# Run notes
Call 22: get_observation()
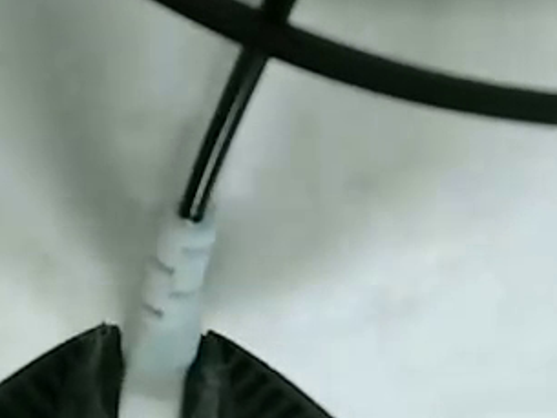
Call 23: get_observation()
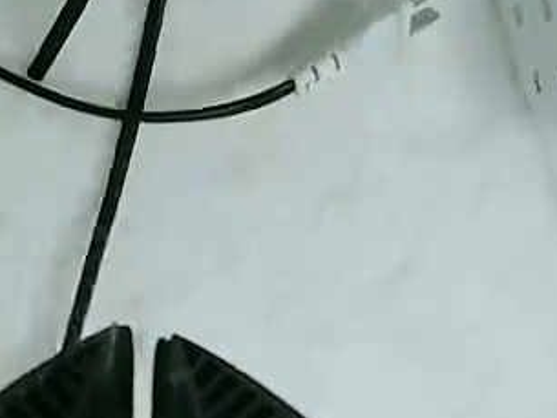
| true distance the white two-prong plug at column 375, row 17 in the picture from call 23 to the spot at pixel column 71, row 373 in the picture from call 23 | 17.6 cm. |
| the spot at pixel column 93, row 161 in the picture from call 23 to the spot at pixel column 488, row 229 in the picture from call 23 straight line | 13.1 cm. |
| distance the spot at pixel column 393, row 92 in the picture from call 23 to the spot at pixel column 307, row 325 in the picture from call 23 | 7.8 cm. |
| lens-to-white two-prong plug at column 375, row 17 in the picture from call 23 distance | 26.1 cm. |
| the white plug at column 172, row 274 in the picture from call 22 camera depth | 11.4 cm. |
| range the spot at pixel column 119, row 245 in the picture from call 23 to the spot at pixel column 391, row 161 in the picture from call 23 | 9.0 cm. |
